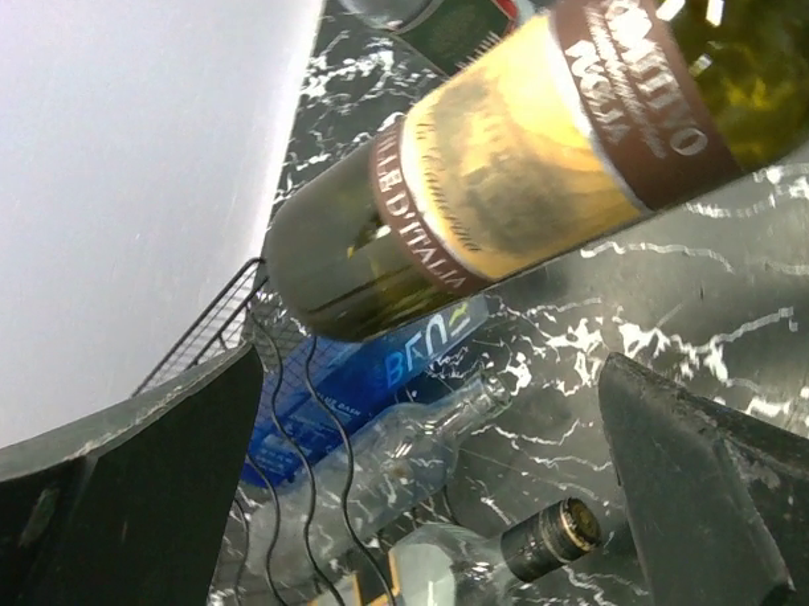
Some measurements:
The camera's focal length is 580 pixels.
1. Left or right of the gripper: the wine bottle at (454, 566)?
right
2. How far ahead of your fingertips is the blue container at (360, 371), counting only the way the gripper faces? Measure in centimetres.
14.9
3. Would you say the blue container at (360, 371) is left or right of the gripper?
left
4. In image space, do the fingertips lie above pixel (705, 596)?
yes
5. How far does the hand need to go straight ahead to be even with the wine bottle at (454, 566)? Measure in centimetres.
0.6
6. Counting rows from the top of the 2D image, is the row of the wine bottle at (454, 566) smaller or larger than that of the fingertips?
larger
